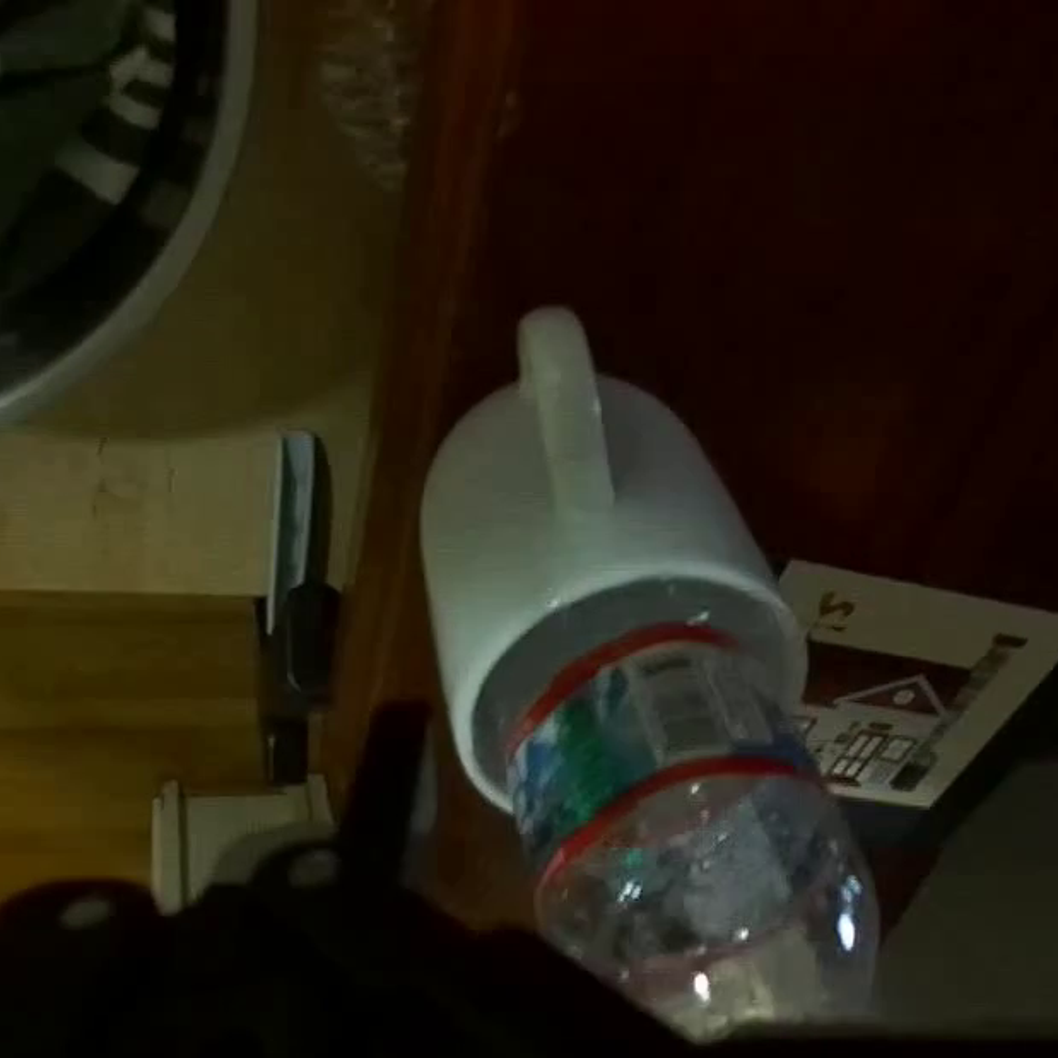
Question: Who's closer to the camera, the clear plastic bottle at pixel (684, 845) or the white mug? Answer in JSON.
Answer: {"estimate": "clear plastic bottle"}

